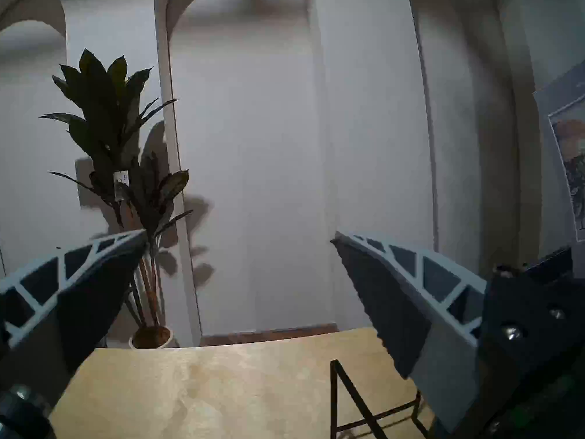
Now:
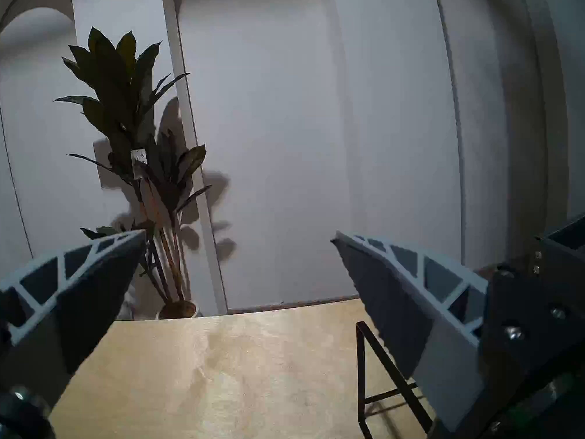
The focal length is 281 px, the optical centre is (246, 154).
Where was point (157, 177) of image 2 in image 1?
[138, 199]
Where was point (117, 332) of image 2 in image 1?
[98, 359]
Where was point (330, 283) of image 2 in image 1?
[306, 311]
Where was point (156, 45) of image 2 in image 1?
[147, 71]
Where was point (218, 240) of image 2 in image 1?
[195, 265]
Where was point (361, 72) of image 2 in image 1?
[342, 107]
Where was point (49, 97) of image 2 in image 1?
[35, 113]
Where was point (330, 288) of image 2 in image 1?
[305, 316]
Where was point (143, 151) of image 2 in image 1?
[125, 173]
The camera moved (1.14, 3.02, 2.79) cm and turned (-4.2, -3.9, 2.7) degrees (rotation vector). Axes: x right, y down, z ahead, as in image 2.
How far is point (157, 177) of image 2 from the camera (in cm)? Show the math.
Same point in image 1: (138, 199)
Lens distortion: small
With the camera's turn undone = (138, 199) rotated by (4.2, 3.9, -2.7) degrees = (162, 182)
Parallax in x = 162 - 157 = 5 px, too small to triangulate
Estimated depth ~ 125.5 cm
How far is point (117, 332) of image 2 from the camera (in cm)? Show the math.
Same point in image 1: (98, 359)
Lens distortion: too large to triangulate
Estimated depth ~ 45.0 cm
